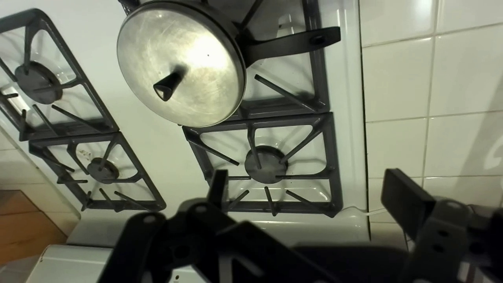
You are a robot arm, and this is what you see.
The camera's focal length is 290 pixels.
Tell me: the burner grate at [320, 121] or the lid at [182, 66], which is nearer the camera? The lid.
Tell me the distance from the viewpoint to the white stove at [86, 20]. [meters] Approx. 0.441 m.
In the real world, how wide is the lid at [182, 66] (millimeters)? Approx. 155 mm.
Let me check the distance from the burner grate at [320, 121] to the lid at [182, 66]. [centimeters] Approx. 22.4 cm.
